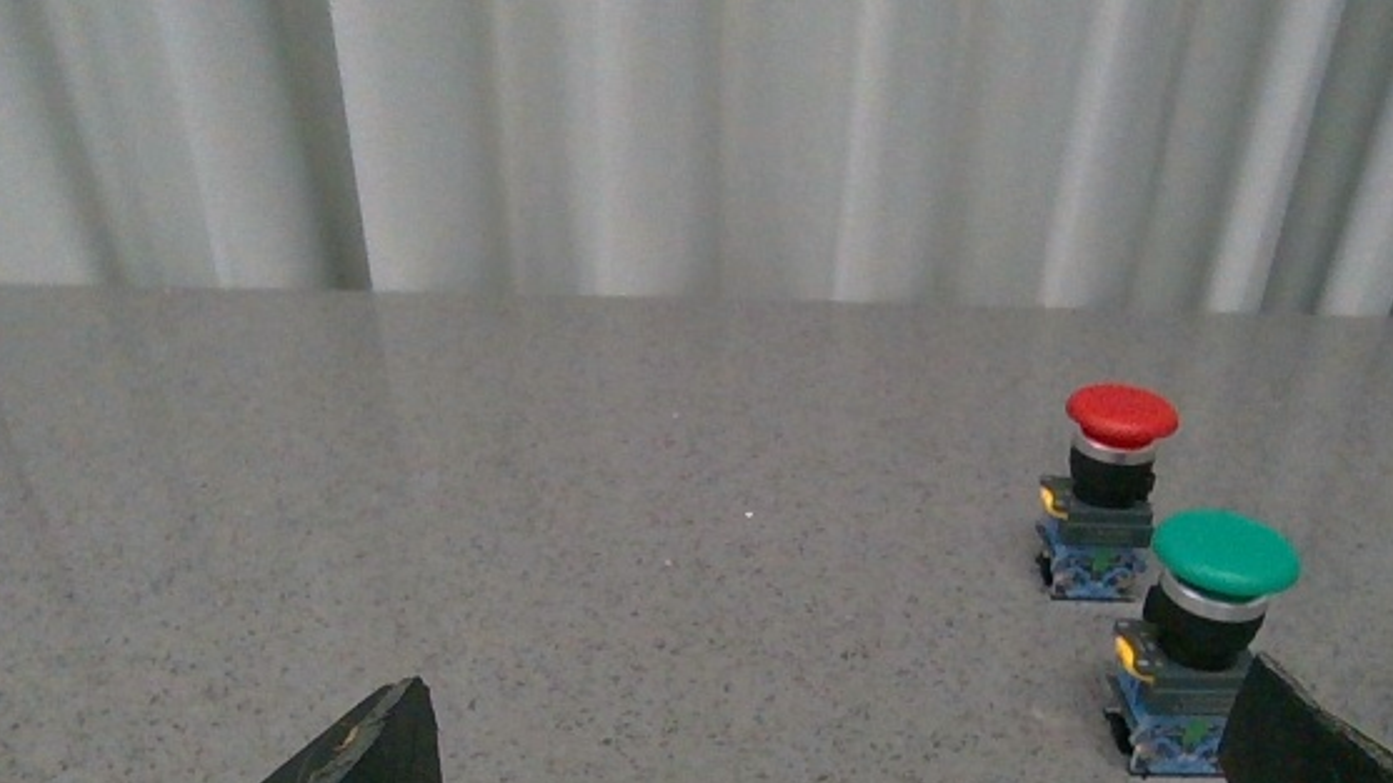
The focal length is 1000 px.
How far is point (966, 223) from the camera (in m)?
0.669
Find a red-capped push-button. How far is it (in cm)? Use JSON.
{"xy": [1121, 416], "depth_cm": 34.6}
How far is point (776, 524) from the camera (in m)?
0.426
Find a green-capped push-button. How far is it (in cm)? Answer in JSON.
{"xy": [1229, 554], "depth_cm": 27.1}
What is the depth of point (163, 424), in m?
0.501
